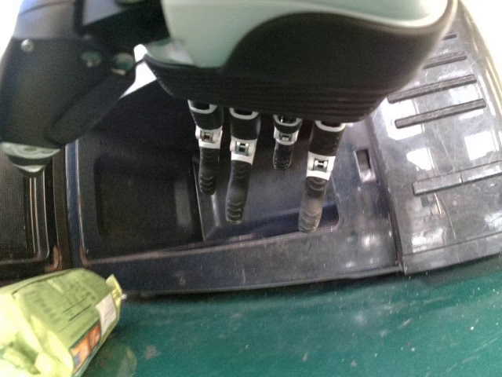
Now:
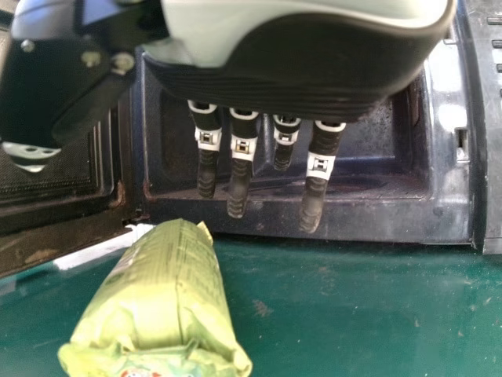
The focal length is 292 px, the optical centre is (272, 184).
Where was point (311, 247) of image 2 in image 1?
[237, 298]
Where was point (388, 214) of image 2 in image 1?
[301, 250]
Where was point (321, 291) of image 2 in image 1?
[219, 335]
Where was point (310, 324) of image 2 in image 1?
[187, 364]
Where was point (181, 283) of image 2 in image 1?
[19, 293]
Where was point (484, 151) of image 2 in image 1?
[382, 162]
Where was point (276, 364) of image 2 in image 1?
out of view
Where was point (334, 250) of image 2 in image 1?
[258, 297]
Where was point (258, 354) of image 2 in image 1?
out of view
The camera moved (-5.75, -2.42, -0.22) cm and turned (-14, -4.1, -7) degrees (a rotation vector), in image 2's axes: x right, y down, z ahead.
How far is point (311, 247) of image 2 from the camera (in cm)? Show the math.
Match in image 1: (237, 298)
Lens distortion: too large to triangulate
Estimated depth ≈ 26.6 cm
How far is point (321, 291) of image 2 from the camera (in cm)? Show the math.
Match in image 1: (219, 335)
Lens distortion: too large to triangulate
Estimated depth ≈ 17.6 cm
